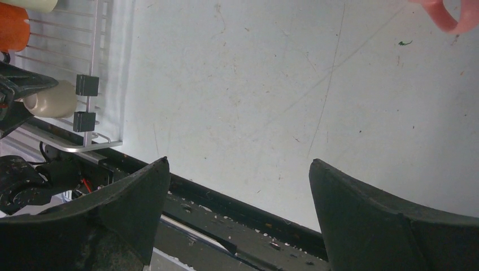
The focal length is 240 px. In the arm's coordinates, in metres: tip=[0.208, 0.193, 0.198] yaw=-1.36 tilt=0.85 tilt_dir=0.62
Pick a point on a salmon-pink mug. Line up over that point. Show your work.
Salmon-pink mug: pixel (453, 26)
Spot straight below the gripper: (298, 131)
Error right in the picture ≈ 0.133 m
Error up in the picture ≈ 0.098 m
Picture right, in the arm's axes = (cos(yaw), sin(yaw)) = (cos(-1.36), sin(-1.36)) = (0.209, -0.978)
Picture up, in the arm's axes = (-sin(yaw), cos(yaw)) = (0.978, 0.209)
Move = error right × picture right + error up × picture up = 0.133 × (0.209, -0.978) + 0.098 × (0.978, 0.209) = (0.124, -0.110) m
New position = tip + move = (0.208, 0.193) + (0.124, -0.110) = (0.332, 0.083) m
Distance to move = √(0.124² + (-0.110)²) = 0.166 m
Already lined up (within 0.02 m)? 0.166 ≥ 0.02, so no
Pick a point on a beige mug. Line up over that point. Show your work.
Beige mug: pixel (52, 104)
Spot straight below the gripper: (298, 131)
Error right in the picture ≈ -0.380 m
Error up in the picture ≈ 0.035 m
Picture right, in the arm's axes = (cos(yaw), sin(yaw)) = (cos(-1.36), sin(-1.36)) = (0.209, -0.978)
Picture up, in the arm's axes = (-sin(yaw), cos(yaw)) = (0.978, 0.209)
Move = error right × picture right + error up × picture up = -0.380 × (0.209, -0.978) + 0.035 × (0.978, 0.209) = (-0.045, 0.379) m
New position = tip + move = (0.208, 0.193) + (-0.045, 0.379) = (0.163, 0.572) m
Distance to move = √((-0.045)² + 0.379²) = 0.382 m
Already lined up (within 0.02 m)? 0.382 ≥ 0.02, so no
